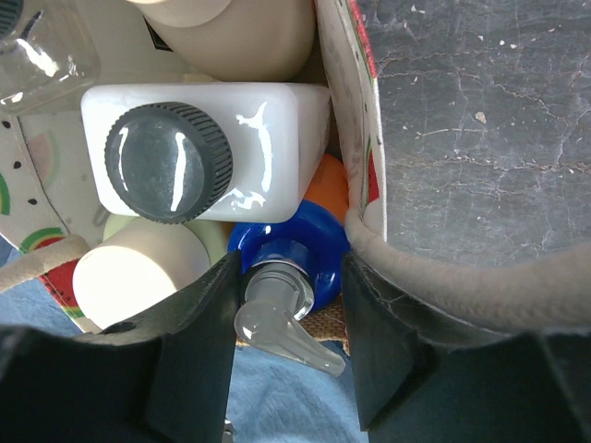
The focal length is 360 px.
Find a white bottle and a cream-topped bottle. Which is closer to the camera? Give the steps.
White bottle: at (214, 151), depth ≈ 10.2 cm
Cream-topped bottle: at (238, 41), depth ≈ 13.8 cm
Comparison: 10.2 < 13.8
Closer: white bottle
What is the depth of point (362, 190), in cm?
15.0
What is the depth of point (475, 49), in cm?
23.2
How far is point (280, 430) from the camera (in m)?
0.331
